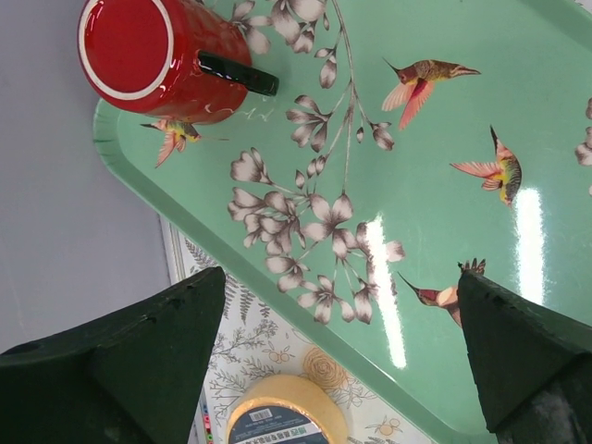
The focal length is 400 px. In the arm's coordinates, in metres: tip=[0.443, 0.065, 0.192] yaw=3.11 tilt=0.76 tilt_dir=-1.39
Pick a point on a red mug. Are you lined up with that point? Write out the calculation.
Red mug: pixel (164, 55)
Where the gripper would land, going straight down: (384, 221)
Offset right in the picture ≈ -0.127 m
Offset up in the picture ≈ 0.110 m
Picture right, in the arm's axes = (cos(yaw), sin(yaw)) = (cos(3.11), sin(3.11)) = (-1.000, 0.032)
Picture up, in the arm's axes = (-sin(yaw), cos(yaw)) = (-0.032, -1.000)
Move = offset right * picture right + offset up * picture up = -0.127 * (-1.000, 0.032) + 0.110 * (-0.032, -1.000) = (0.123, -0.114) m
Goal = tip + move = (0.443, 0.065) + (0.123, -0.114) = (0.566, -0.049) m
Distance to move = sqrt(0.123^2 + (-0.114)^2) = 0.168 m
Lined up (within 0.02 m)? 0.168 >= 0.02, so no
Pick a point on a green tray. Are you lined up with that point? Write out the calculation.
Green tray: pixel (550, 57)
Where the gripper would land, going straight down: (384, 221)
Offset right in the picture ≈ 0.114 m
Offset up in the picture ≈ 0.118 m
Picture right, in the arm's axes = (cos(yaw), sin(yaw)) = (cos(3.11), sin(3.11)) = (-1.000, 0.032)
Picture up, in the arm's axes = (-sin(yaw), cos(yaw)) = (-0.032, -1.000)
Move = offset right * picture right + offset up * picture up = 0.114 * (-1.000, 0.032) + 0.118 * (-0.032, -1.000) = (-0.118, -0.114) m
Goal = tip + move = (0.443, 0.065) + (-0.118, -0.114) = (0.325, -0.049) m
Distance to move = sqrt((-0.118)^2 + (-0.114)^2) = 0.164 m
Lined up (within 0.02 m)? 0.164 >= 0.02, so no
